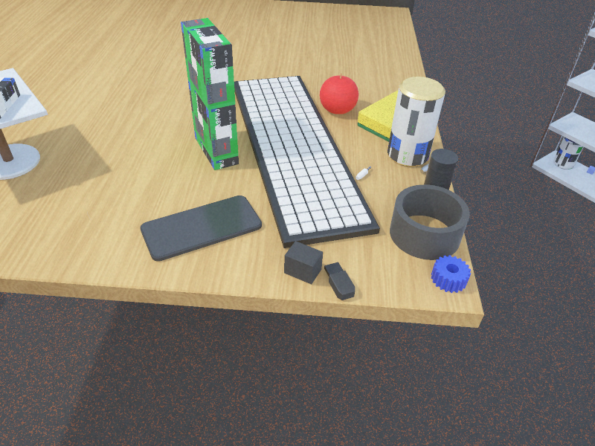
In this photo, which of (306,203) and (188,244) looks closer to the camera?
(188,244)

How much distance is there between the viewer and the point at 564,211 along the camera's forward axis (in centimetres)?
203.4

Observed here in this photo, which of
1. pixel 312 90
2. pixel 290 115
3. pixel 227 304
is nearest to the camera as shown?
pixel 227 304

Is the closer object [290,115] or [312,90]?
[290,115]

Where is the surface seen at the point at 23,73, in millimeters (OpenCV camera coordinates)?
(-524, -285, 977)

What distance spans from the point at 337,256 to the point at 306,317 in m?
0.999

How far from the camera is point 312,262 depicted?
595 millimetres

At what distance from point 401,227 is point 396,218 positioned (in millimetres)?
15

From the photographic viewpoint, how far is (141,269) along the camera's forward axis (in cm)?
62.4

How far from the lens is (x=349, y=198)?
2.322ft

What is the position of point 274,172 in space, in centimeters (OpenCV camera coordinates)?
(-3.4, -7.5, 74.9)

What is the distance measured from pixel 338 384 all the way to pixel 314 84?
2.842 ft

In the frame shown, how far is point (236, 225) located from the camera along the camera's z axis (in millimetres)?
674

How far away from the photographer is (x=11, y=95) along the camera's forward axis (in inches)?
27.06

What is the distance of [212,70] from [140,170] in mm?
200

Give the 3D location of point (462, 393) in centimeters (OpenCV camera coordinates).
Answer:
(46.4, 48.1, 143.9)

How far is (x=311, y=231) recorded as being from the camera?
660 millimetres

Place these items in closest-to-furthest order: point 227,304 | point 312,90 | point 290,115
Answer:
point 227,304 < point 290,115 < point 312,90

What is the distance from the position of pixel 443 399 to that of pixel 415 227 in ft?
3.191

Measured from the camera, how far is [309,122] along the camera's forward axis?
2.807ft

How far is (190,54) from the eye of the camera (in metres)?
0.709

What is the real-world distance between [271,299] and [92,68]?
0.676m

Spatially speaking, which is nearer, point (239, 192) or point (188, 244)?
point (188, 244)
